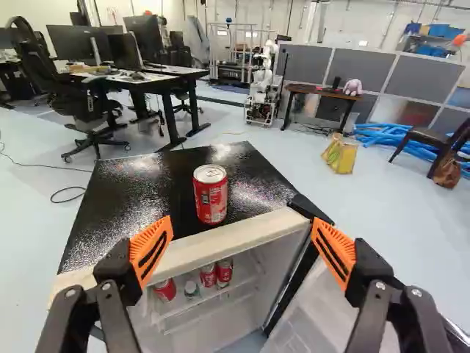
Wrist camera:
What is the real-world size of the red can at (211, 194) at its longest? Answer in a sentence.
At full length, the red can at (211, 194) measures close to 11.3 centimetres.
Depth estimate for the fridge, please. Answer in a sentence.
The camera is separated from the fridge by 43.5 centimetres.
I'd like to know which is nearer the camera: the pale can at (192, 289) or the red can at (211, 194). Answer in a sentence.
Of the pale can at (192, 289) and the red can at (211, 194), the one in front from the camera's view is the red can.
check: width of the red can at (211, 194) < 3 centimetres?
No.
